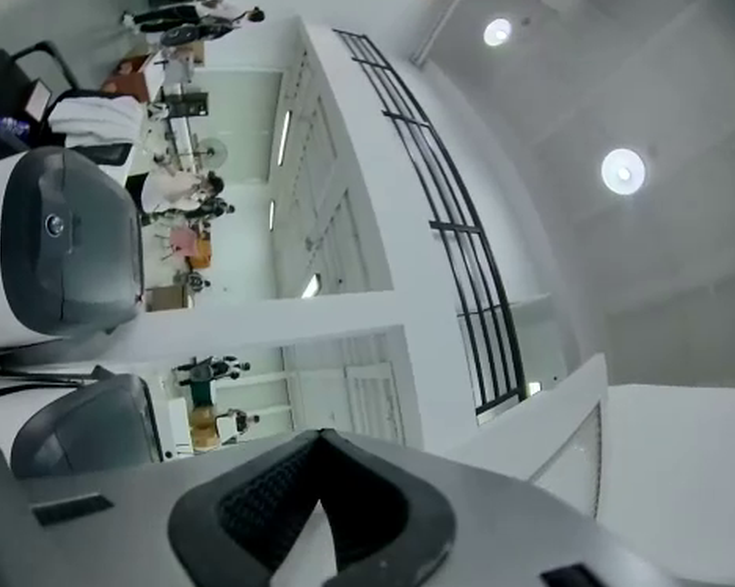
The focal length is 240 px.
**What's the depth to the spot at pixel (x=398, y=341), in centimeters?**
145.2 cm

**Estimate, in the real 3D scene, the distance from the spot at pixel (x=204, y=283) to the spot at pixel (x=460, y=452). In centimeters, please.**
684.6 cm

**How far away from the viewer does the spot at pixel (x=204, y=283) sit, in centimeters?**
564.5 cm

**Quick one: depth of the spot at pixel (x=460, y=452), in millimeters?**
1132 mm

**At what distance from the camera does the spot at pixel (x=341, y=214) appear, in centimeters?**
270.7 cm

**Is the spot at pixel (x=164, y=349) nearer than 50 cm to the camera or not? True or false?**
false

